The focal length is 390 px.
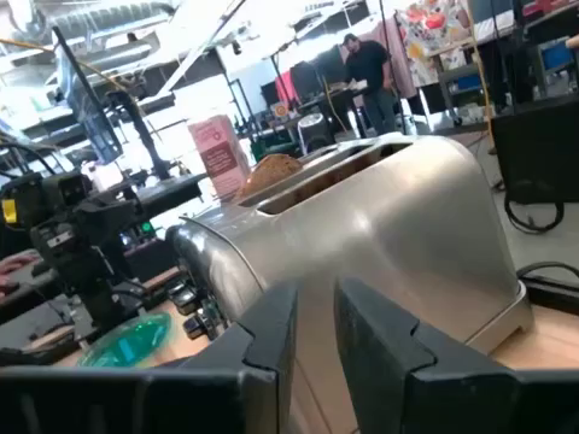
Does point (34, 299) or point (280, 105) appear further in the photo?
point (280, 105)

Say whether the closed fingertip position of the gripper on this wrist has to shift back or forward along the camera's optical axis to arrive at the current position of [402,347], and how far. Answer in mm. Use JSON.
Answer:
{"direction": "back", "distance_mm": 41}

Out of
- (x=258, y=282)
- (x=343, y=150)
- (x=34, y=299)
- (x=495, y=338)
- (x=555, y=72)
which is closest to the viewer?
(x=258, y=282)

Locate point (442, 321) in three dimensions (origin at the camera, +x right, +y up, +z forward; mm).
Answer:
(116, -79, 296)

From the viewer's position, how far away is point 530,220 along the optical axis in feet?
7.13

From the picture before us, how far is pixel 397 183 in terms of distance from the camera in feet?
0.95

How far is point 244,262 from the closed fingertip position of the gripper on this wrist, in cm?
14.6

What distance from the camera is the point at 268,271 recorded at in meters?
0.25

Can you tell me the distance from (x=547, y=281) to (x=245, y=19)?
559.2 centimetres

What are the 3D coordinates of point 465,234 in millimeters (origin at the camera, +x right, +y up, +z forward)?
(135, -13, 301)

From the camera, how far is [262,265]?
0.25 meters

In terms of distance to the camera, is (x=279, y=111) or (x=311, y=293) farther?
(x=279, y=111)

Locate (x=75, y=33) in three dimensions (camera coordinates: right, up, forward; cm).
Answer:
(-244.4, 210.1, 437.5)

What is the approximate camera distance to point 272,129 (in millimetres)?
5350

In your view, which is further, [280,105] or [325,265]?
[280,105]

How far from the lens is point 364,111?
4.86m

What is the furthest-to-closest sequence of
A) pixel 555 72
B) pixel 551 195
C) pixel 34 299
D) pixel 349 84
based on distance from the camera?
1. pixel 349 84
2. pixel 555 72
3. pixel 551 195
4. pixel 34 299

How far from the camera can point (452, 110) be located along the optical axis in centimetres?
476.4

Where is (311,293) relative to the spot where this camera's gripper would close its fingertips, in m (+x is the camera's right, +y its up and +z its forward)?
(0.006, -0.030, 0.140)

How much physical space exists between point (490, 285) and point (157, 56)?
5.66 meters

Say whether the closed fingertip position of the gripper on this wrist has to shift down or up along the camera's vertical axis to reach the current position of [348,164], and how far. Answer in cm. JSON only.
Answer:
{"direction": "up", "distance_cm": 6.5}

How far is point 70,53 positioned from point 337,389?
1.19 metres

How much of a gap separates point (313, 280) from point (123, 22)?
17.382 ft

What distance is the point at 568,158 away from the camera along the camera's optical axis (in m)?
2.08

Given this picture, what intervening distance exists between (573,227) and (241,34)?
4.60m

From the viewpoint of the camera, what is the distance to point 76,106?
1.26 meters
